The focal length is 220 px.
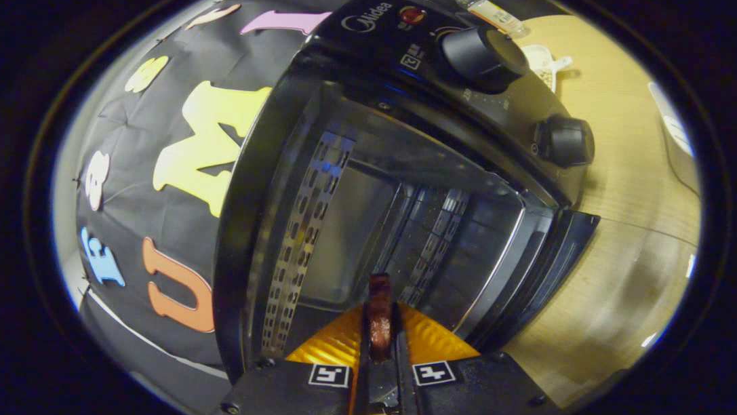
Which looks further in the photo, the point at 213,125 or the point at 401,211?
the point at 213,125

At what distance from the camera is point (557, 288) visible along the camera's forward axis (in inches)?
3.77

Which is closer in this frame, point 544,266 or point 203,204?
point 544,266

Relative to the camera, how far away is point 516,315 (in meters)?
0.107

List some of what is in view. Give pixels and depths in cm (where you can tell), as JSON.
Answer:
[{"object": "light wooden table", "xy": [624, 256]}, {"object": "black toaster oven", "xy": [415, 127]}, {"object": "metal-walled chamber", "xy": [360, 230], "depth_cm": 30.6}]

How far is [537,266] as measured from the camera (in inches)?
4.22

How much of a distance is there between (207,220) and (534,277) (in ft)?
1.908

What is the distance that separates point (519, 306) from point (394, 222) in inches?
7.89

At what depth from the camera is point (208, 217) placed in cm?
41.2

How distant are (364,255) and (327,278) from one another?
0.223ft

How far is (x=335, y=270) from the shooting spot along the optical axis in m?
0.303

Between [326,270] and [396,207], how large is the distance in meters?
0.144

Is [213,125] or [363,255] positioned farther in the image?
[213,125]

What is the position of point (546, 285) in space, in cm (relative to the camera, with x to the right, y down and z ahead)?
(11.9, 5.8, 10.0)

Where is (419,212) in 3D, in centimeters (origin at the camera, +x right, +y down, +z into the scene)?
(5.9, 0.6, 25.0)

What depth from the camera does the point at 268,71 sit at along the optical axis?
0.401 metres

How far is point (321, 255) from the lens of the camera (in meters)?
0.298

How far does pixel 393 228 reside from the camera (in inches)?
11.31
